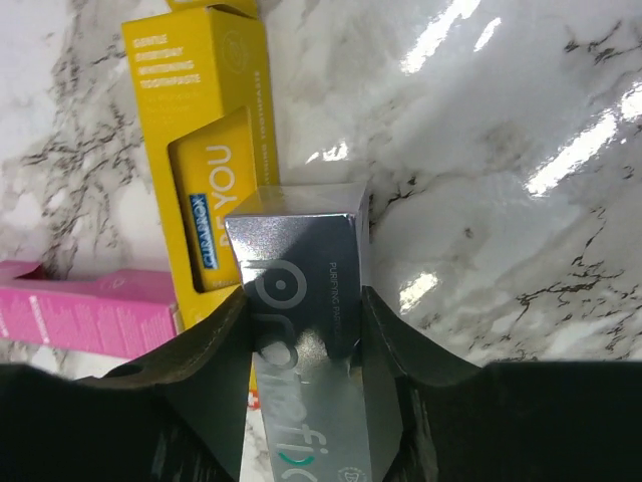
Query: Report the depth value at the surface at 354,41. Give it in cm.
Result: 14.3
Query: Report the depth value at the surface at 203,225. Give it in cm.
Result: 15.9
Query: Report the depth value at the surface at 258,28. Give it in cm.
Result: 14.6
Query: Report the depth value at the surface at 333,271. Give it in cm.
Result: 12.2
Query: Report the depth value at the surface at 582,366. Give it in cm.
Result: 3.4
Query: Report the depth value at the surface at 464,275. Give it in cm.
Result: 16.2
